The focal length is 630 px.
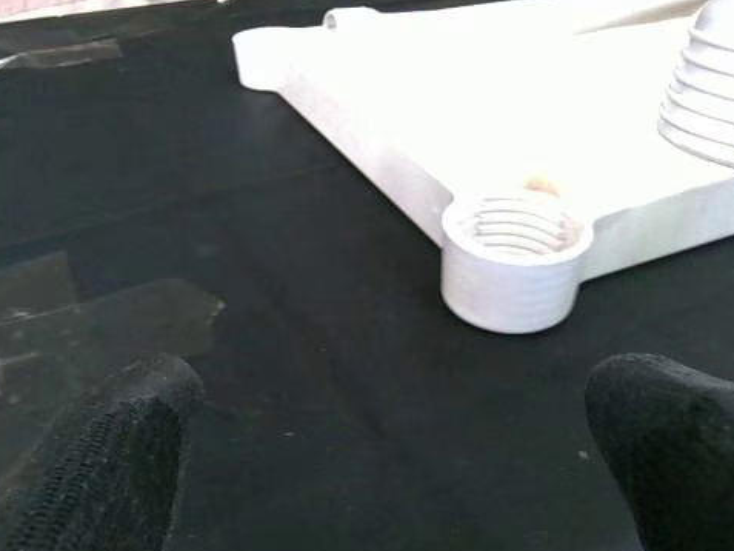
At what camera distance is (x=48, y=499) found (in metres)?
0.06

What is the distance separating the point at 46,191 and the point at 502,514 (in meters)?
0.31

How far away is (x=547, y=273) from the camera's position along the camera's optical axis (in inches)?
9.40

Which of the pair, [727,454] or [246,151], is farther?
[246,151]

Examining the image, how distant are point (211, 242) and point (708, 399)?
268 mm

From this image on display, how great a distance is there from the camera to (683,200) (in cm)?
28.2

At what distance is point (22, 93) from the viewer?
501 millimetres

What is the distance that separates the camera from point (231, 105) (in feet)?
1.52

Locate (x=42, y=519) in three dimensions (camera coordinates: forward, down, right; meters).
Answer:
(0.059, 0.024, -0.031)

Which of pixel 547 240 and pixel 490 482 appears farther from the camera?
pixel 547 240

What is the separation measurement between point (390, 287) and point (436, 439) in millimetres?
86

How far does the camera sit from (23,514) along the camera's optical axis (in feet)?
0.19

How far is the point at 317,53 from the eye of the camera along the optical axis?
17.34 inches

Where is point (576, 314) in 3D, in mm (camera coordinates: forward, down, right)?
(263, 16, 87)

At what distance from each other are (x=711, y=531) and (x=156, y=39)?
0.66 meters

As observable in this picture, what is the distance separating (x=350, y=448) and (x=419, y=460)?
2.4cm

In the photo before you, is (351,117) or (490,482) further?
(351,117)

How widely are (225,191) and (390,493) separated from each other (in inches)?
8.48

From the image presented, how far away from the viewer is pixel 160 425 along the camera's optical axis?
0.08 meters

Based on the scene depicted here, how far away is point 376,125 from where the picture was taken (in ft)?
1.12

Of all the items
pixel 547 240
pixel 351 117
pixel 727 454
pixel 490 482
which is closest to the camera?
pixel 727 454

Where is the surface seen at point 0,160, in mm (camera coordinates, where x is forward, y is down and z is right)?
(395, -73, -233)

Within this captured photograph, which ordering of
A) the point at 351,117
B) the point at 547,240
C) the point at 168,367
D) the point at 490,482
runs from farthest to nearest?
the point at 351,117 > the point at 547,240 > the point at 490,482 > the point at 168,367
